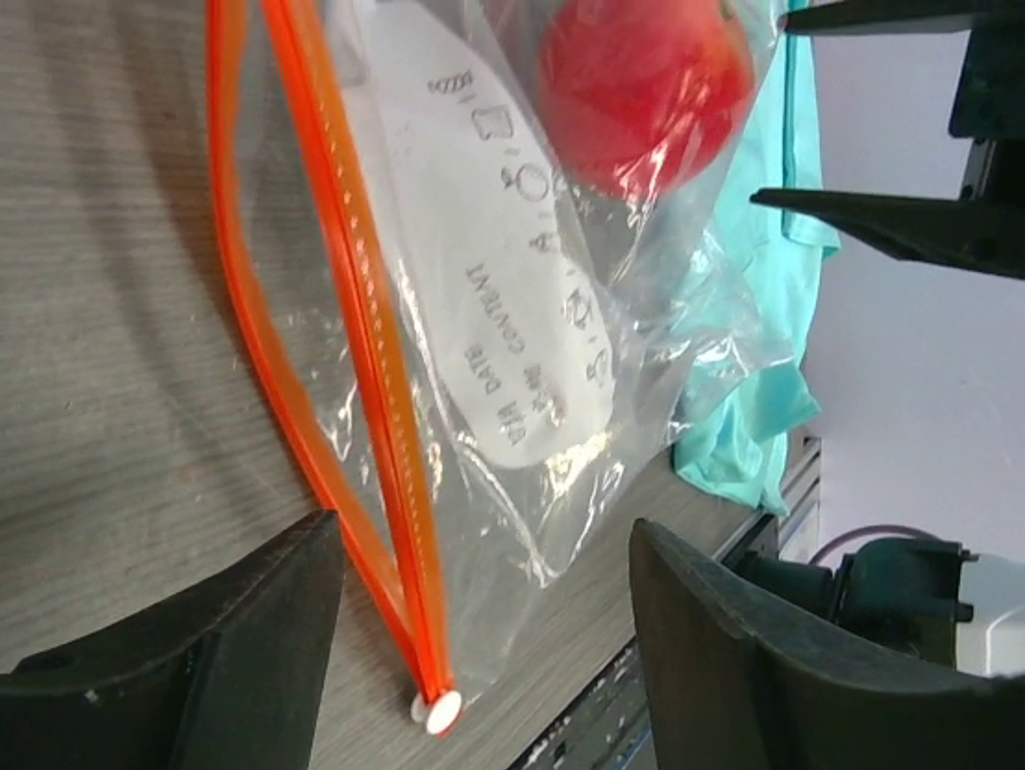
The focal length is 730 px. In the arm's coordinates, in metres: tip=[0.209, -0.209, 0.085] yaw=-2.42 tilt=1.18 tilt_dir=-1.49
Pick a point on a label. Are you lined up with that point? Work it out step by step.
Label: at (463, 184)
Where the gripper would land if it went straight down: (255, 502)
Error right in the image ≈ 0.017 m
Error up in the image ≈ 0.078 m
Image right, in the arm's axes = (cos(yaw), sin(yaw)) = (cos(-2.42), sin(-2.42)) = (-0.751, -0.661)
Image up, in the arm's axes = (-sin(yaw), cos(yaw)) = (0.661, -0.751)
Move = error right × image right + error up × image up = 0.017 × (-0.751, -0.661) + 0.078 × (0.661, -0.751) = (0.039, -0.070) m
New position = tip + move = (0.209, -0.209) + (0.039, -0.070) = (0.248, -0.279) m
Length of the move = √(0.039² + (-0.070)²) = 0.080 m
Lined up (within 0.02 m)? 0.080 ≥ 0.02, so no
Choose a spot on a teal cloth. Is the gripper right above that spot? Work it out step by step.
Teal cloth: at (729, 454)
Where the gripper would land if it went straight down: (255, 502)
Error right in the image ≈ 0.328 m
Error up in the image ≈ 0.002 m
Image right, in the arm's axes = (cos(yaw), sin(yaw)) = (cos(-2.42), sin(-2.42)) = (-0.751, -0.661)
Image up, in the arm's axes = (-sin(yaw), cos(yaw)) = (0.661, -0.751)
Move = error right × image right + error up × image up = 0.328 × (-0.751, -0.661) + 0.002 × (0.661, -0.751) = (-0.245, -0.218) m
New position = tip + move = (0.209, -0.209) + (-0.245, -0.218) = (-0.036, -0.427) m
Length of the move = √((-0.245)² + (-0.218)²) = 0.328 m
Lined up (within 0.02 m)? 0.328 ≥ 0.02, so no
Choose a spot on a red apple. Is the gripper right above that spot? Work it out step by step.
Red apple: at (648, 82)
Where the gripper would land if it went straight down: (255, 502)
Error right in the image ≈ 0.110 m
Error up in the image ≈ 0.136 m
Image right, in the arm's axes = (cos(yaw), sin(yaw)) = (cos(-2.42), sin(-2.42)) = (-0.751, -0.661)
Image up, in the arm's axes = (-sin(yaw), cos(yaw)) = (0.661, -0.751)
Move = error right × image right + error up × image up = 0.110 × (-0.751, -0.661) + 0.136 × (0.661, -0.751) = (0.007, -0.175) m
New position = tip + move = (0.209, -0.209) + (0.007, -0.175) = (0.216, -0.384) m
Length of the move = √(0.007² + (-0.175)²) = 0.175 m
Lined up (within 0.02 m)? 0.175 ≥ 0.02, so no
